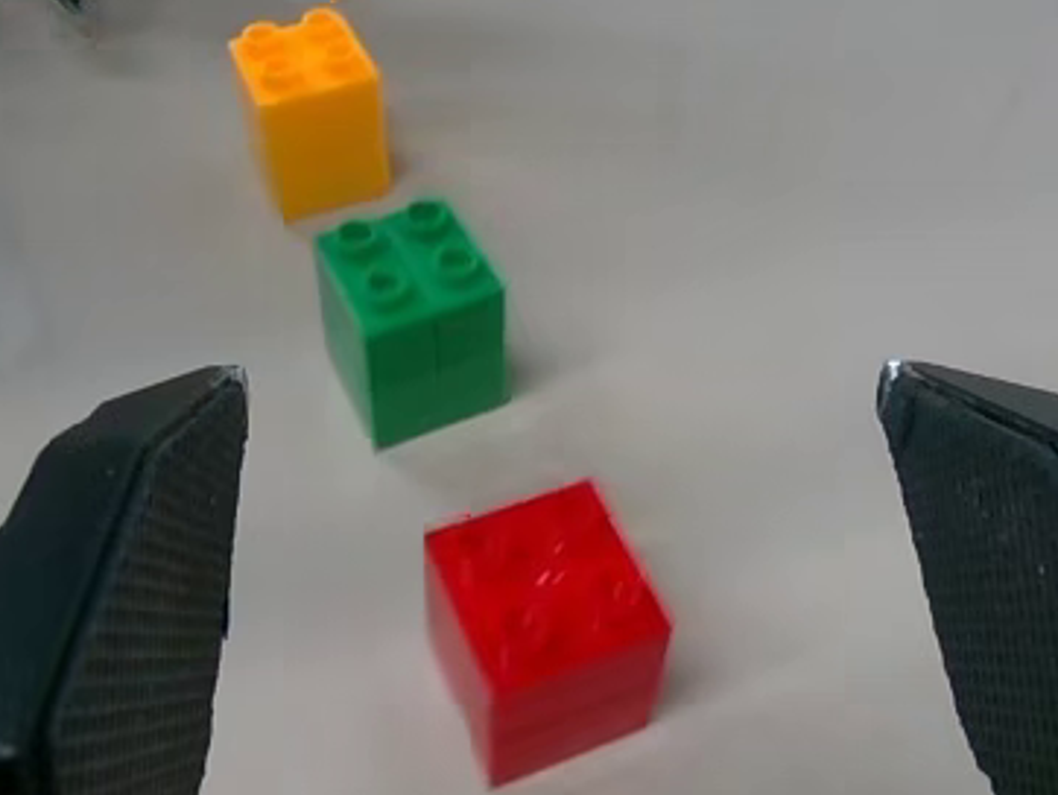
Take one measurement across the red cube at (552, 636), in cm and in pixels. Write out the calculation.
Real span: about 4.3 cm
Edge pixels: (500, 508), (598, 746)
Span in pixels = sqrt((598 - 500)^2 + (746 - 508)^2) = 257 px
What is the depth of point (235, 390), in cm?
9.6
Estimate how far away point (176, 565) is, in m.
0.078
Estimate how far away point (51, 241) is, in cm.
29.1
